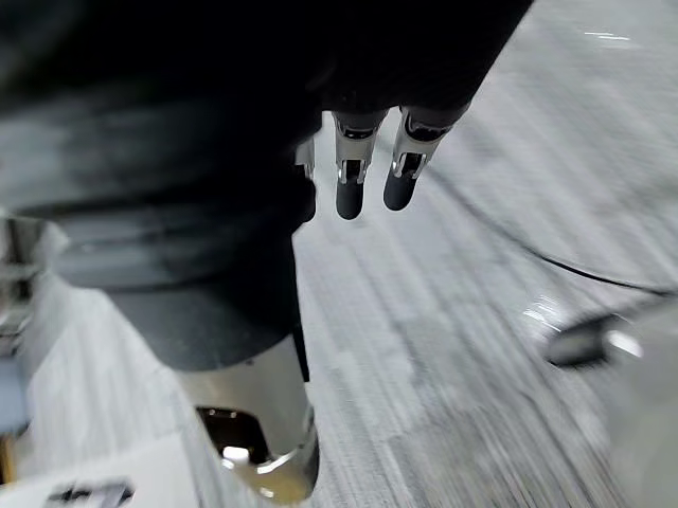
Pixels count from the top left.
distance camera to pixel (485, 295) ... 56.4 centimeters
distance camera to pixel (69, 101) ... 3.9 centimeters
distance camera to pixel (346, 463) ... 68.4 centimeters
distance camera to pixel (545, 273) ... 54.4 centimeters
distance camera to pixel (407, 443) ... 61.1 centimeters
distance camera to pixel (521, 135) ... 62.5 centimeters
